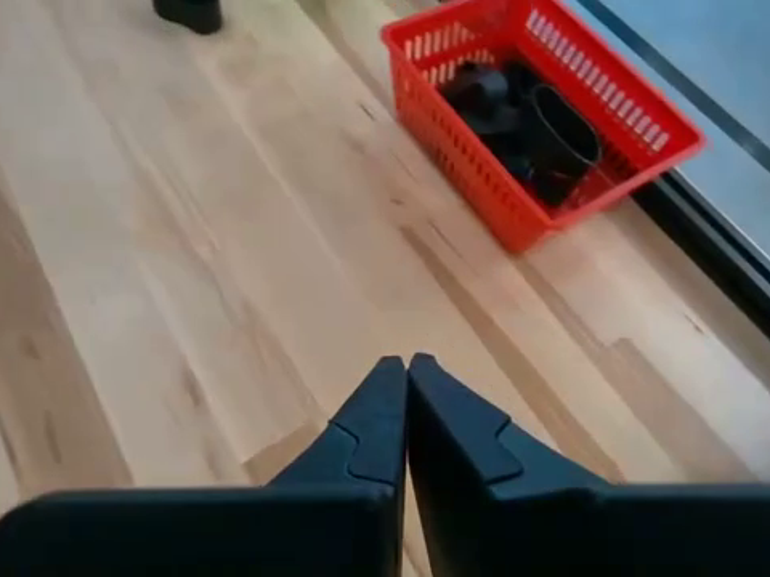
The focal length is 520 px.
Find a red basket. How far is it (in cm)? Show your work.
Location: (482, 31)
Opposite edges: (443, 169), (600, 40)
Apparent size = sqrt((600 - 443)^2 + (169 - 40)^2) = 203 px
True size ≈ 11.7 cm
Distance = focal length * true size / apparent size = 520 * 11.7 / 203 = 30.0 cm
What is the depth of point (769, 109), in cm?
157.8
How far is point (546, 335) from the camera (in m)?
0.277
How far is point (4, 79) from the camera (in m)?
0.327
